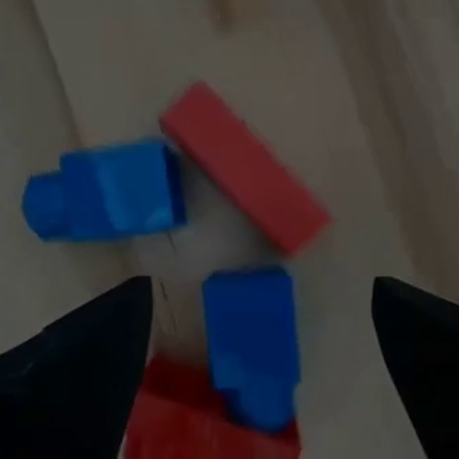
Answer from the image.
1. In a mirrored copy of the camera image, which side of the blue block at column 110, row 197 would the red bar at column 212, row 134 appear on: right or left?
left
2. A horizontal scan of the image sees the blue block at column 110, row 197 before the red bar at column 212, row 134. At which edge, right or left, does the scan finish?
right
